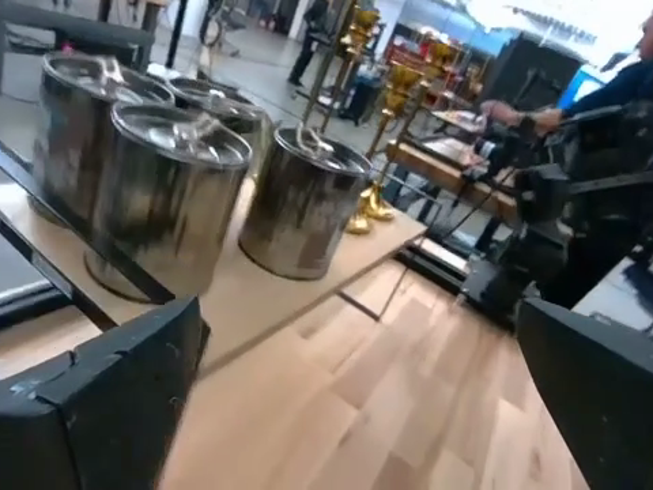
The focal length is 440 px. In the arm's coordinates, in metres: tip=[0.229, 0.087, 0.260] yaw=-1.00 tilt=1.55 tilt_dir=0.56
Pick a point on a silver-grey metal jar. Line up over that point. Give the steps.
Silver-grey metal jar: pixel (312, 181)
Where the gripper would land: below the image
Gap right in the image ≈ -0.011 m
Gap up in the image ≈ 0.207 m
Image right, in the arm's axes = (cos(yaw), sin(yaw)) = (cos(-1.00), sin(-1.00)) = (0.540, -0.841)
Image up, in the arm's axes = (-sin(yaw), cos(yaw)) = (0.841, 0.540)
Move = gap right × image right + gap up × image up = -0.011 × (0.540, -0.841) + 0.207 × (0.841, 0.540) = (0.168, 0.121) m
Target = tip + move = (0.229, 0.087) + (0.168, 0.121) = (0.397, 0.208) m
Distance to move = √(0.168² + 0.121²) = 0.207 m
Lined up before the move (within 0.02 m)? 0.207 ≥ 0.02, so no
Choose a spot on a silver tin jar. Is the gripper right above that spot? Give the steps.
Silver tin jar: pixel (86, 97)
Where the gripper would land: below the image
Gap right in the image ≈ -0.148 m
Gap up in the image ≈ 0.160 m
Image right, in the arm's axes = (cos(yaw), sin(yaw)) = (cos(-1.00), sin(-1.00)) = (0.540, -0.841)
Image up, in the arm's axes = (-sin(yaw), cos(yaw)) = (0.841, 0.540)
Move = gap right × image right + gap up × image up = -0.148 × (0.540, -0.841) + 0.160 × (0.841, 0.540) = (0.055, 0.211) m
Target = tip + move = (0.229, 0.087) + (0.055, 0.211) = (0.284, 0.298) m
Distance to move = √(0.055² + 0.211²) = 0.218 m
Lined up (within 0.02 m)? 0.218 ≥ 0.02, so no
